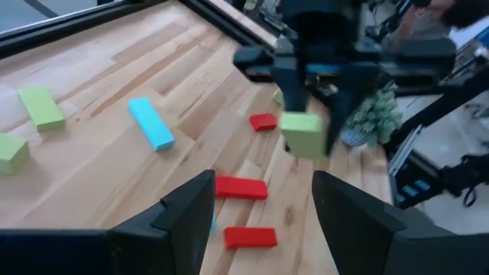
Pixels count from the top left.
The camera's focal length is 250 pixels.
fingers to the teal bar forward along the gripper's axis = 25.9cm
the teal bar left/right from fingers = left 15.5cm
